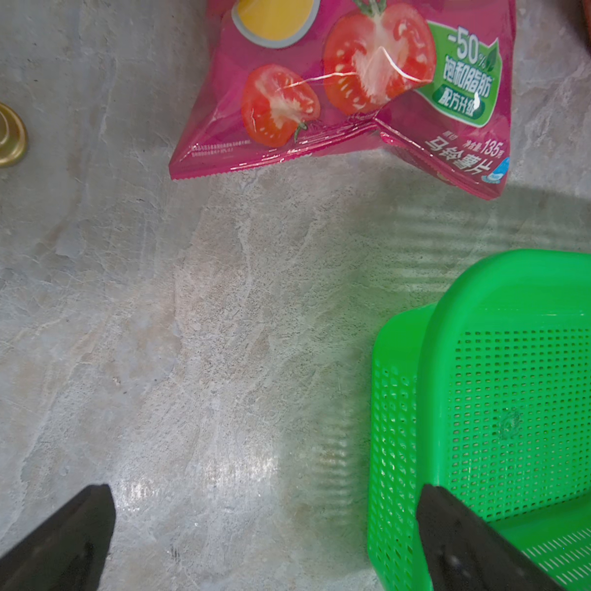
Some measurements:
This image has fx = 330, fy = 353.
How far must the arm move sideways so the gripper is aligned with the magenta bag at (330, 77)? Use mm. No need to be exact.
28 millimeters right
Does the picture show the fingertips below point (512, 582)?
no
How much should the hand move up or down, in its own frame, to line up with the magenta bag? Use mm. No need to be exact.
108 millimeters up
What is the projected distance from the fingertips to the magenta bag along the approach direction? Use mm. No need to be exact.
around 114 millimeters
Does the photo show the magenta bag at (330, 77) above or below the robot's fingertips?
above
